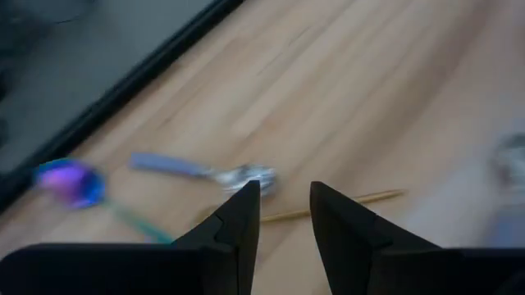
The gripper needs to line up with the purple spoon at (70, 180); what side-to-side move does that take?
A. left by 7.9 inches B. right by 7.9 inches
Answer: A.
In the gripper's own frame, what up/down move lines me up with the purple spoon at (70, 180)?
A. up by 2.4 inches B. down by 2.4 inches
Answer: B.
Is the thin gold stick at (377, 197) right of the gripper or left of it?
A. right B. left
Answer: A.
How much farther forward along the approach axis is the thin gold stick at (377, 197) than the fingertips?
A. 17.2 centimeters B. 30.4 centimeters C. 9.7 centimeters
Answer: C.
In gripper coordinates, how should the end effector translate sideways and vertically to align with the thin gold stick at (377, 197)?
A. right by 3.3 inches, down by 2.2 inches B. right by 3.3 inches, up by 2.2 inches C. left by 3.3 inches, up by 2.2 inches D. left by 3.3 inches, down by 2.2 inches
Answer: A.
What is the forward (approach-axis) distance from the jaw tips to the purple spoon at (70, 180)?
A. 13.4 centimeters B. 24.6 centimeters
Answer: A.
